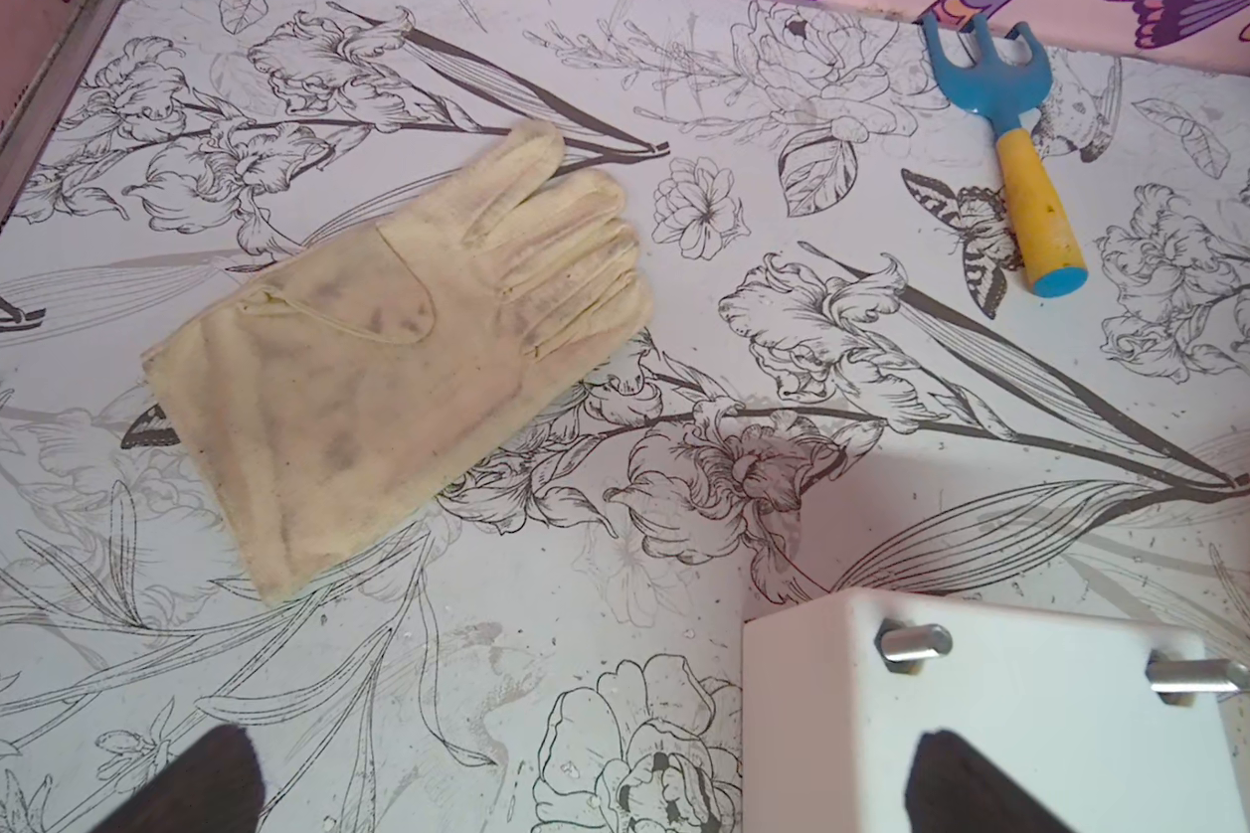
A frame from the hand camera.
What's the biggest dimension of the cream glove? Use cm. ~23.2 centimetres
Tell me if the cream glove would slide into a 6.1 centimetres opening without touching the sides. no
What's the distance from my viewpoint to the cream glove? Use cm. ~32.2 centimetres
